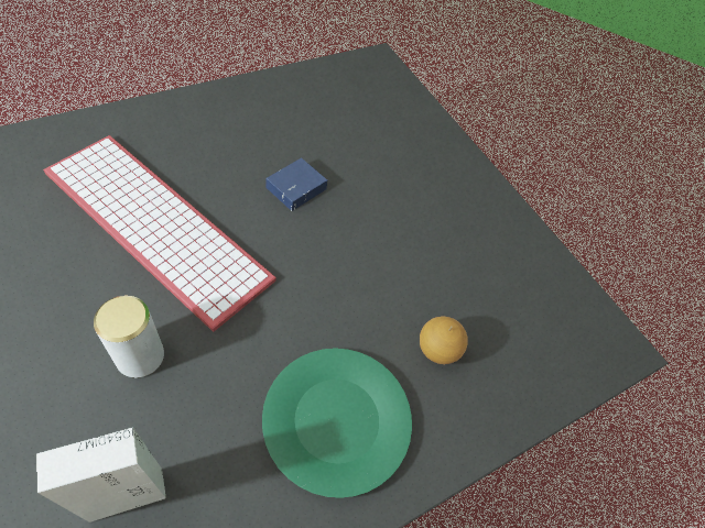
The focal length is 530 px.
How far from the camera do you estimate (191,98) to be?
108.0 centimetres

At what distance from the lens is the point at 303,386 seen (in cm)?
76.2

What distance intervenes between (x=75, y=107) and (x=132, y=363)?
1794 millimetres

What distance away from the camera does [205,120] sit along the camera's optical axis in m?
1.050

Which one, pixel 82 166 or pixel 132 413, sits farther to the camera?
pixel 82 166

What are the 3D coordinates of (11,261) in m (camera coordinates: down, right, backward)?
(-0.004, -0.527, -0.823)

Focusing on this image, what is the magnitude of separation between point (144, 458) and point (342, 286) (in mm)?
404

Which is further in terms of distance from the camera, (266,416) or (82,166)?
(82,166)

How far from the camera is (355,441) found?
0.731 metres

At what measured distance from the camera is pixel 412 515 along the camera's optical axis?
2.267 feet

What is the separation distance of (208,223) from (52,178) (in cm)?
28.4

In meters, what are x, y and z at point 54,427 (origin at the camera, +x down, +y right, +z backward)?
(0.214, -0.390, -0.696)

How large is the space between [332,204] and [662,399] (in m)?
1.389

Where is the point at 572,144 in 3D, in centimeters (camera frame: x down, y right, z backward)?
(-53.3, 98.1, -237.3)

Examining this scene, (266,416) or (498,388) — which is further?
(498,388)

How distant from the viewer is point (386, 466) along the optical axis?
70.8 cm

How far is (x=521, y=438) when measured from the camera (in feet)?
2.518

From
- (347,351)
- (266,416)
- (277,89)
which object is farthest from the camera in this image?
(277,89)

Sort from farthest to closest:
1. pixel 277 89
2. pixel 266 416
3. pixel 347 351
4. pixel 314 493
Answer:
1. pixel 277 89
2. pixel 347 351
3. pixel 266 416
4. pixel 314 493

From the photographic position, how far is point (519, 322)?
87.8 centimetres

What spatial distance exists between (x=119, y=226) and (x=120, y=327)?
0.268 metres

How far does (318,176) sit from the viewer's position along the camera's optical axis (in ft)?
3.176

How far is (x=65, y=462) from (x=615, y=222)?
212.8cm
